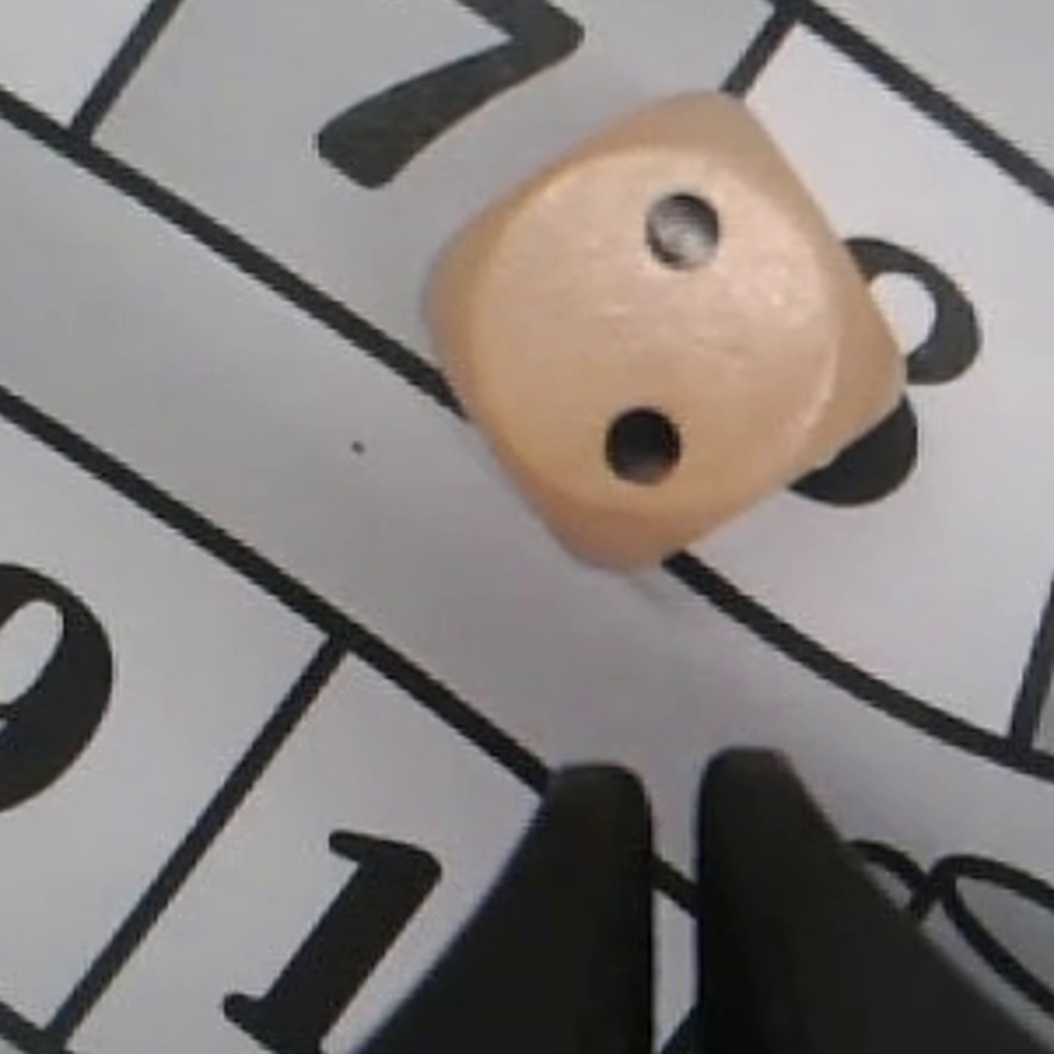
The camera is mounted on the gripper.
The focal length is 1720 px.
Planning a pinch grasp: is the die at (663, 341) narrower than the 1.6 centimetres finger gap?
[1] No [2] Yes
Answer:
[1]
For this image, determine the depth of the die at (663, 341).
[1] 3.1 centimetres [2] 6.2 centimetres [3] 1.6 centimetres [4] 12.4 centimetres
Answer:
[4]
